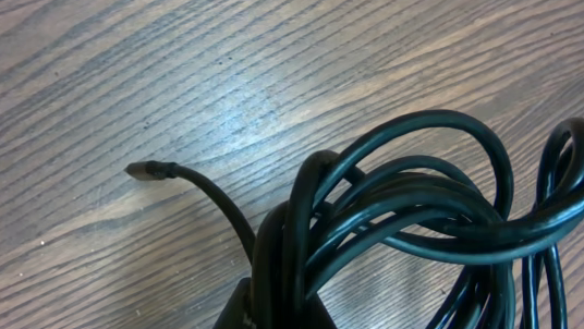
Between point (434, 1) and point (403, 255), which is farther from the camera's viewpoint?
point (434, 1)

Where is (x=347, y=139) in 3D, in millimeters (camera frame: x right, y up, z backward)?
(35, 16, -231)

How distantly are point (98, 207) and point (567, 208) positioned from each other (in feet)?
0.69

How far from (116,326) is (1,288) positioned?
2.49 inches

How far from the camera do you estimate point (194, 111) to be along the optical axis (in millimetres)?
213

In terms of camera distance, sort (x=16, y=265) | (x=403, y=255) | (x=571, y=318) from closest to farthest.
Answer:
(x=16, y=265) < (x=403, y=255) < (x=571, y=318)

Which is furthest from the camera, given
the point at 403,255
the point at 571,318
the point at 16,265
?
the point at 571,318

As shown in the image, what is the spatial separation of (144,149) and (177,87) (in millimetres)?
42

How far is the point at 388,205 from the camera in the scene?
0.304 ft

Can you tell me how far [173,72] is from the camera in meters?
0.21

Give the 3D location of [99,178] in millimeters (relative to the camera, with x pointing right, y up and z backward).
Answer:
(-110, -8, -199)

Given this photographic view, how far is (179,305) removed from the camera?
0.661 feet

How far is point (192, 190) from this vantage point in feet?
0.69

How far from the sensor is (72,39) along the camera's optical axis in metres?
0.20

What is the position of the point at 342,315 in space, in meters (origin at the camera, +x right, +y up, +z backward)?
(0.032, -0.095, -0.220)

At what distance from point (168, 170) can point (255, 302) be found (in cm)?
14.6

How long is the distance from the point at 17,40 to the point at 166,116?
91mm

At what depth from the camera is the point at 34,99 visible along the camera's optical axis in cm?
19.6

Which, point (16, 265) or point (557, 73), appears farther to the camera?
point (557, 73)

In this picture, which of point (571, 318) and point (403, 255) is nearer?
point (403, 255)

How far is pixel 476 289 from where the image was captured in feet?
0.40

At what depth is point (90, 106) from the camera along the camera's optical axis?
202 mm

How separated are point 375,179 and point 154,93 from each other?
15.8 centimetres
